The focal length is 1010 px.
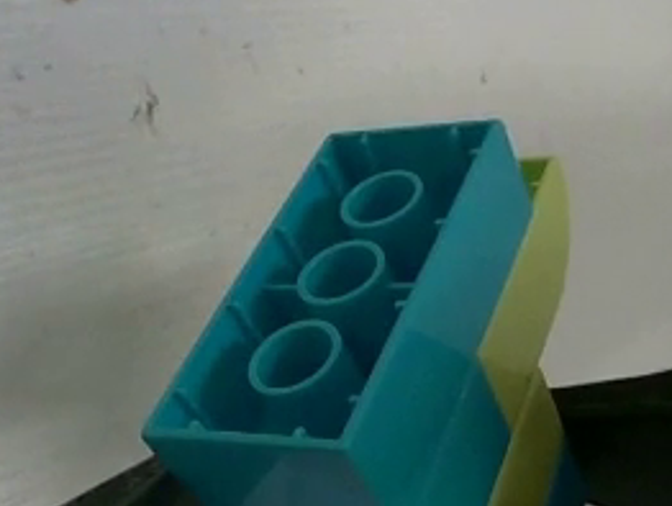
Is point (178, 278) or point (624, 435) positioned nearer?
point (624, 435)

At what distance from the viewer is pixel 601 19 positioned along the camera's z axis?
32.8cm

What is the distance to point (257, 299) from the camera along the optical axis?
0.473ft

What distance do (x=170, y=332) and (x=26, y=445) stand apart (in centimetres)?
3.8

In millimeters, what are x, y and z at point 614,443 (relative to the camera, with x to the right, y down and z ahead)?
(50, 34, 175)

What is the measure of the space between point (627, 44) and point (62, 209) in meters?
0.210

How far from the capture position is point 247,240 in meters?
0.236

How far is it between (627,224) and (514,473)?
0.675 ft

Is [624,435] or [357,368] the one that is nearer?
[357,368]

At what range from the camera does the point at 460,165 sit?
153mm

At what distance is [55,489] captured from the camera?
0.206 meters

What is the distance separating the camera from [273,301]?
0.145 m

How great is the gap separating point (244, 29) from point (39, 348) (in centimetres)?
8.3

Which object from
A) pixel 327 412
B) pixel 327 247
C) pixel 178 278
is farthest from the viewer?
pixel 178 278

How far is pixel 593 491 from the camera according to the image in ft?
0.615

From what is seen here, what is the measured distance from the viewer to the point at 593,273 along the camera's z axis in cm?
32.9

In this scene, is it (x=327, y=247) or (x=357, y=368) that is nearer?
(x=357, y=368)

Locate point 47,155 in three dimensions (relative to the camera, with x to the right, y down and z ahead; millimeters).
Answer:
(-54, -18, 205)

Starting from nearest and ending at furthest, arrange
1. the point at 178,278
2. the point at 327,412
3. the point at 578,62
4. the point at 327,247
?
1. the point at 327,412
2. the point at 327,247
3. the point at 178,278
4. the point at 578,62

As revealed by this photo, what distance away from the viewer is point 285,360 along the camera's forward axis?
13.4 centimetres

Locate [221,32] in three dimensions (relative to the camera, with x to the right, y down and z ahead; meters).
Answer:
(-0.024, -0.047, 0.231)

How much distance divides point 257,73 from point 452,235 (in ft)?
0.364

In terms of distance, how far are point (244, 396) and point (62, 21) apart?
102mm
